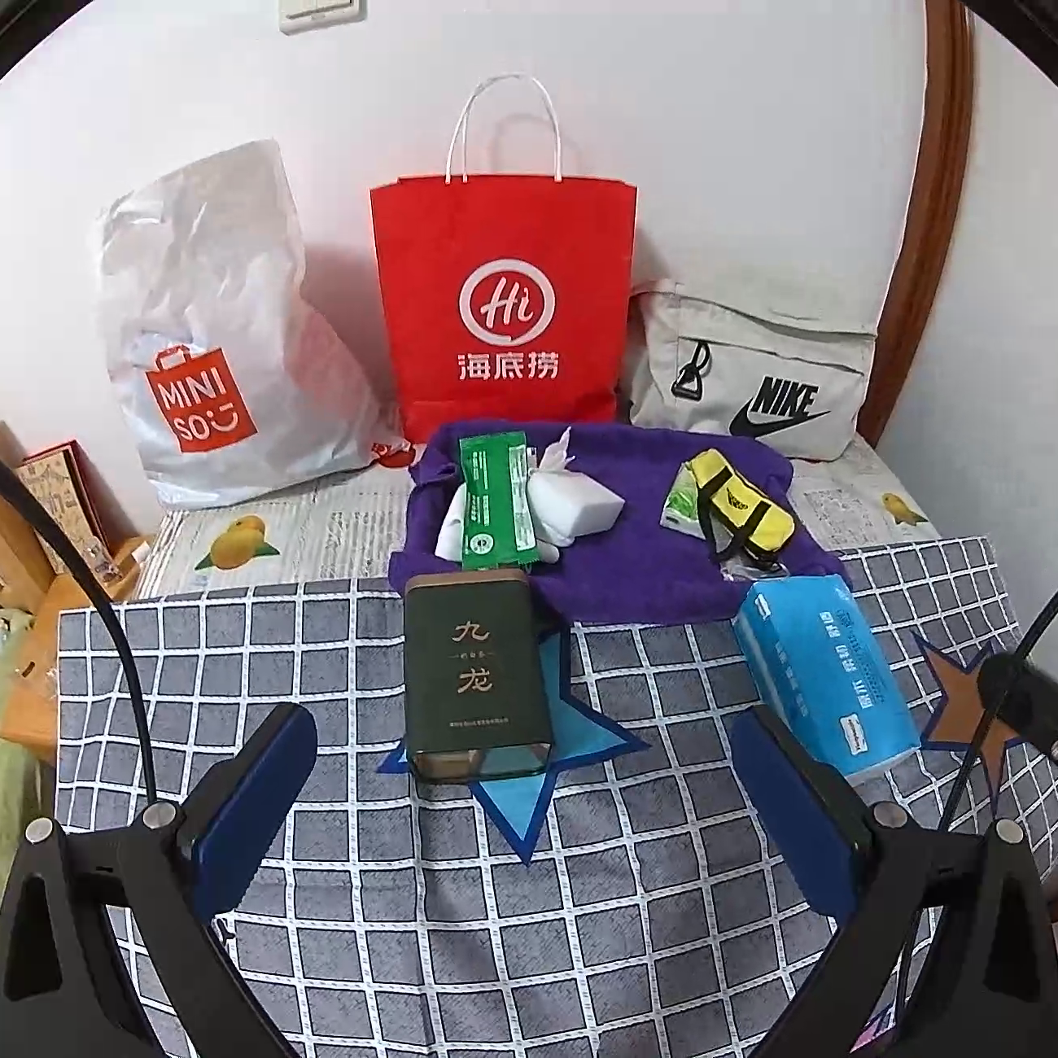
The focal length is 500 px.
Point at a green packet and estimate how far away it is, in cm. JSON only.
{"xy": [494, 501], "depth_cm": 37.9}
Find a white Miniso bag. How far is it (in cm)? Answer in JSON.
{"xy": [207, 343], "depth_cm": 29.8}
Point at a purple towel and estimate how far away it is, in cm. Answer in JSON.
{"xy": [614, 562], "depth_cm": 40.2}
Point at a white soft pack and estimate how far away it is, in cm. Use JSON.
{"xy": [578, 501], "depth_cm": 36.2}
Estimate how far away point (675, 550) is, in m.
0.416
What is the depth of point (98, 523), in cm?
59.2
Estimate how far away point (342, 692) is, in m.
0.319
